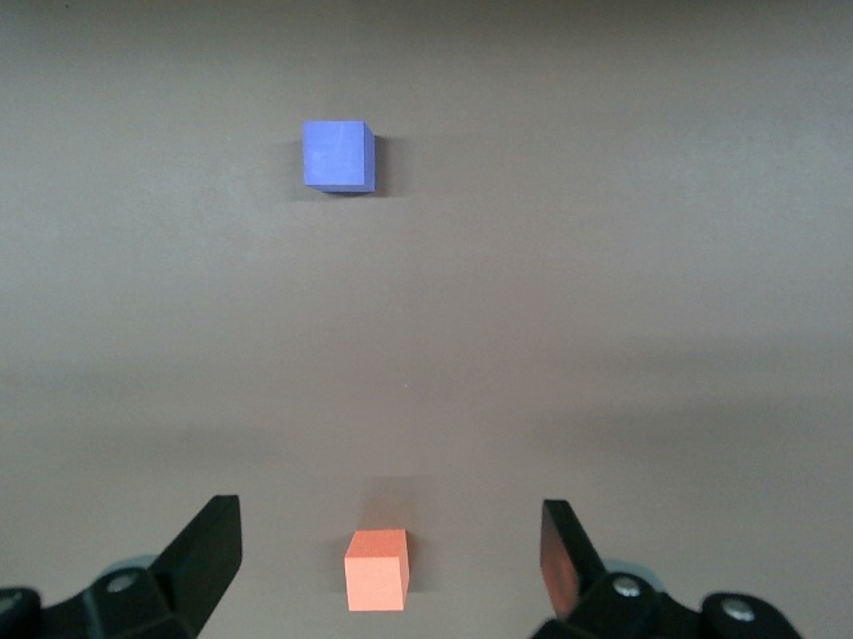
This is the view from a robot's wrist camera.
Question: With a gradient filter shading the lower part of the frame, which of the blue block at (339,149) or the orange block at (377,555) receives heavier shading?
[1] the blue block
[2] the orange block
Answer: 2

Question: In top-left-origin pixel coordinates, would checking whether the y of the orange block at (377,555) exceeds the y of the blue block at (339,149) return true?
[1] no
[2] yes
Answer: 2

